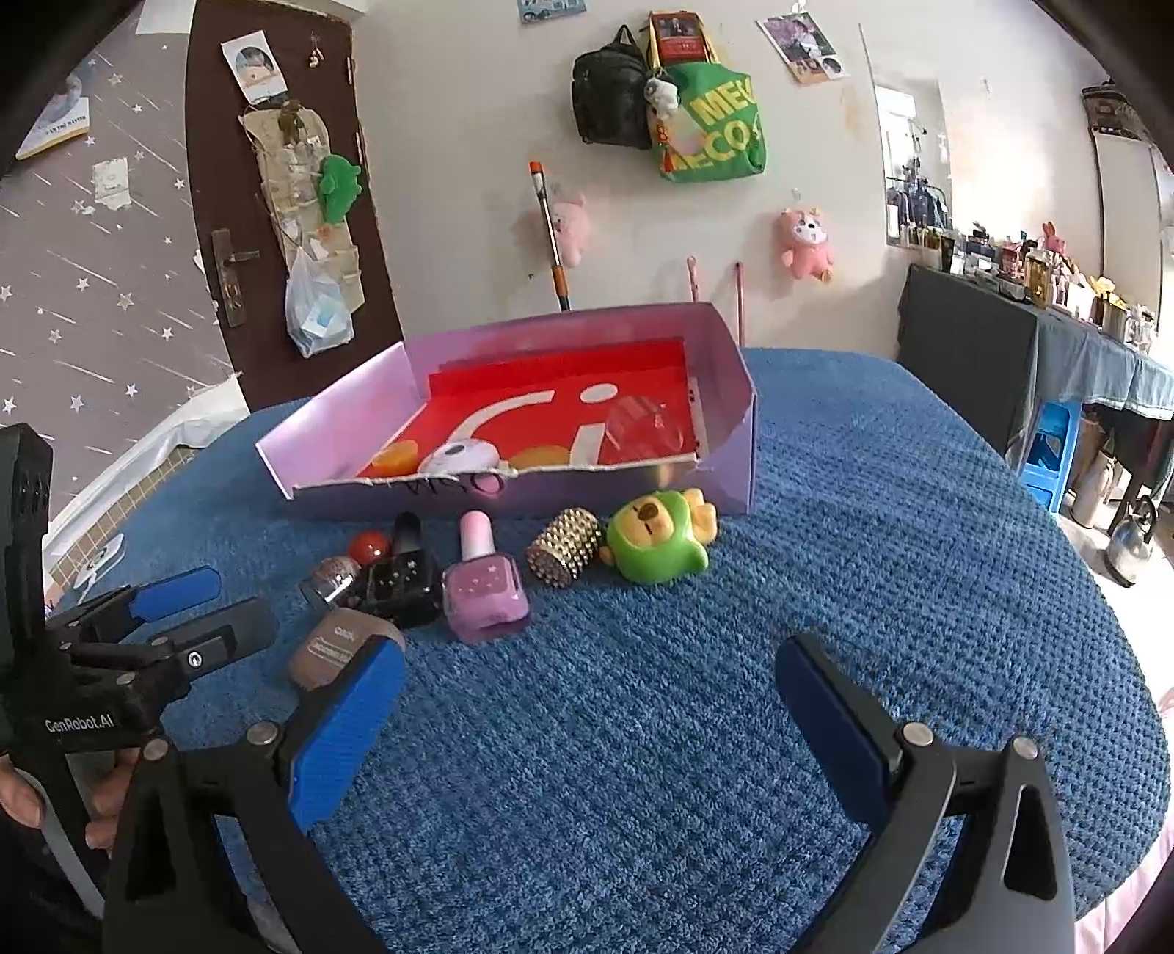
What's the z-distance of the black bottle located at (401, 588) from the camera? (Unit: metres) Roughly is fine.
Around 0.19 metres.
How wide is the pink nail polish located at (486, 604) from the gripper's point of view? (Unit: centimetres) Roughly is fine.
Around 3 centimetres.
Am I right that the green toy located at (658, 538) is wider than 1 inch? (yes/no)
Yes.
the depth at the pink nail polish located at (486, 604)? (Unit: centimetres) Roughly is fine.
Around 18 centimetres.
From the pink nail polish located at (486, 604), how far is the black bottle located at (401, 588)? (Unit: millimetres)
Around 46 millimetres.
